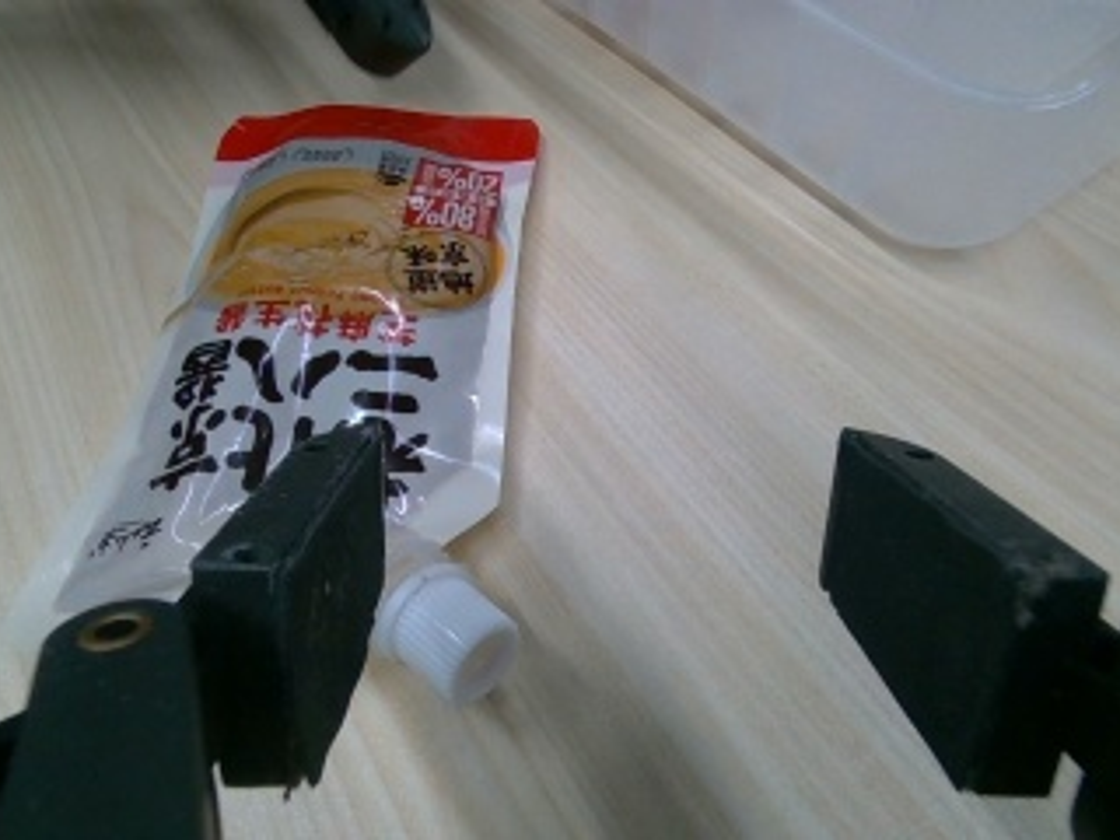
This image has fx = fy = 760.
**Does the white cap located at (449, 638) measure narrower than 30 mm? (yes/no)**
Yes

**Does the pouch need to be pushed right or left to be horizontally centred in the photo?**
Right

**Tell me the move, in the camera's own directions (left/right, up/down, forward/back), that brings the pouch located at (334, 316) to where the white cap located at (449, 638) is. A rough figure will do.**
Right 31 mm, then down 62 mm, then back 40 mm

